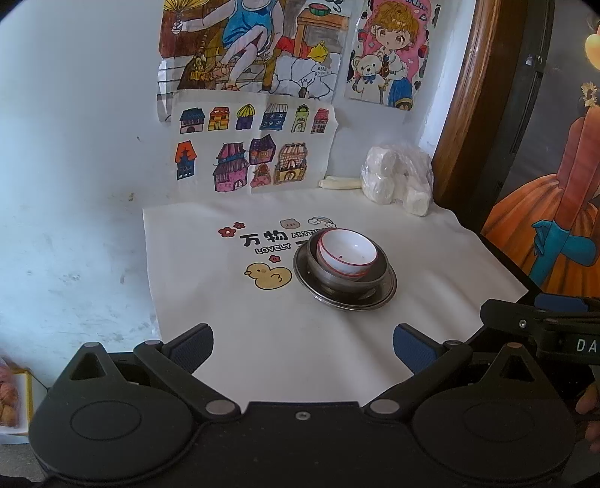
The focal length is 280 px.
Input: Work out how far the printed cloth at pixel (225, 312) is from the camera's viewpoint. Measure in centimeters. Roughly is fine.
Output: 37 centimeters
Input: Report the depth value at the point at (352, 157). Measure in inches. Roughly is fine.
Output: 28 inches
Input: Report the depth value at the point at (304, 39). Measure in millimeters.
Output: 441 millimeters
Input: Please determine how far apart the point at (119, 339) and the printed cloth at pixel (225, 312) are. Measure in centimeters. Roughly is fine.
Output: 58 centimeters
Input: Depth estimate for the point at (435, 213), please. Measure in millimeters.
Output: 733 millimeters
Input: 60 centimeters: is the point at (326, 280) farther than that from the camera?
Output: No
